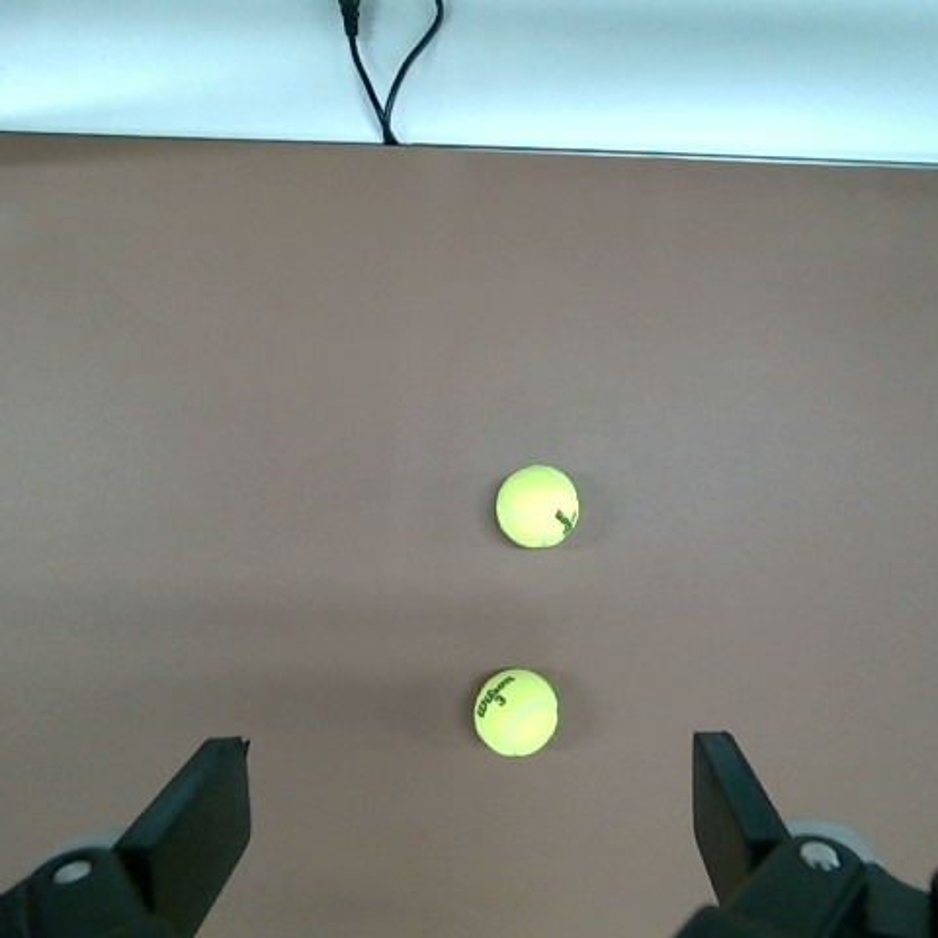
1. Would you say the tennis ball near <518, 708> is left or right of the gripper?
right
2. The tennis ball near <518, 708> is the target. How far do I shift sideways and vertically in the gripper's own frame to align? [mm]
13 right, 172 down
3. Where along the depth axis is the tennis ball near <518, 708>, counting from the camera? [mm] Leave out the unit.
587
